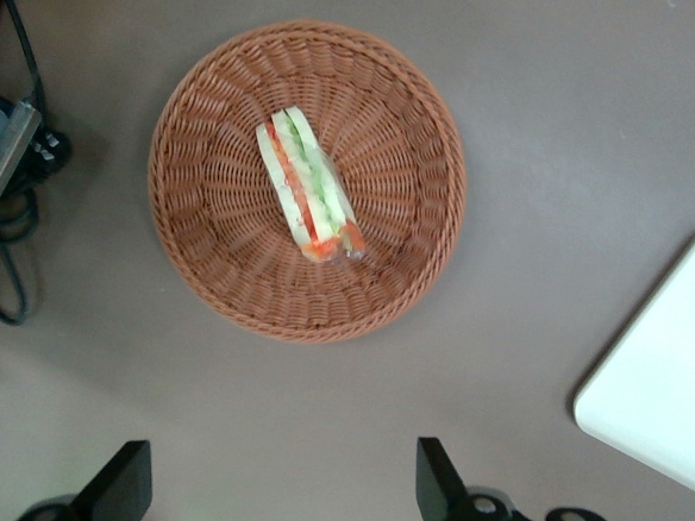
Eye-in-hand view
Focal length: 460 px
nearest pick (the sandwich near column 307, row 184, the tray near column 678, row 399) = the sandwich
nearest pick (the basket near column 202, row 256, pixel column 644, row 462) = the basket near column 202, row 256
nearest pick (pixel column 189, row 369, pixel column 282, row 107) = pixel column 282, row 107
